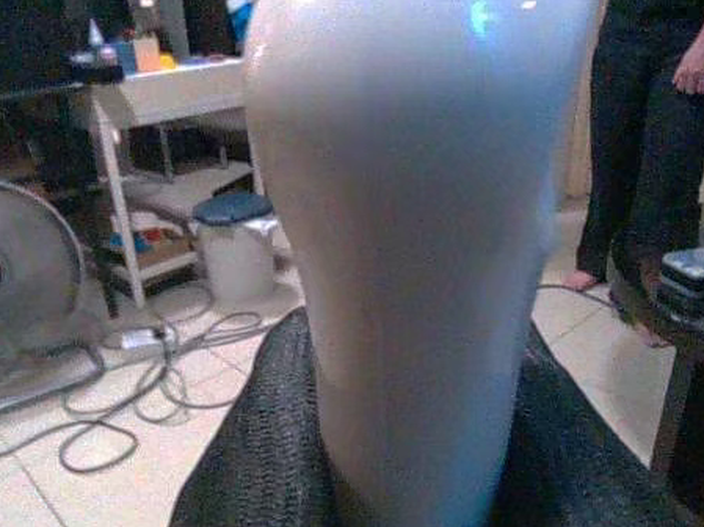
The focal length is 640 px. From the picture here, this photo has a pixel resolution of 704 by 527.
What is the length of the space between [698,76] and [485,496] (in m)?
1.57

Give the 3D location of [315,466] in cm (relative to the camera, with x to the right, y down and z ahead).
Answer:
(-0.4, 2.0, 6.1)

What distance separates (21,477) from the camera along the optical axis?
3.871ft

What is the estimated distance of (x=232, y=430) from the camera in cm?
6.8

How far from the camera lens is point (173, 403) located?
4.535ft

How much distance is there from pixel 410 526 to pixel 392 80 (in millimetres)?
42

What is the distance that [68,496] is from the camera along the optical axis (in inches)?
44.68

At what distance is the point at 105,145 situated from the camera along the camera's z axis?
159.2 cm

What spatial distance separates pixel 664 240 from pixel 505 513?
123.3 cm

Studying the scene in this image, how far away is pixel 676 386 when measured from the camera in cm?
95.2

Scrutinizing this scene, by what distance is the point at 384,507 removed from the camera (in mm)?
61

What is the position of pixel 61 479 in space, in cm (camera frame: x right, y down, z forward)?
(-54.8, 40.7, 117.4)

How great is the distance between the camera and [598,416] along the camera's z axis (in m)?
0.07

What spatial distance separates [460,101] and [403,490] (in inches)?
1.43

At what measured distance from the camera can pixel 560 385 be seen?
7.1cm

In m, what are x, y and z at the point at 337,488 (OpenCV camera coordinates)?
(-0.001, 0.022, 0.062)
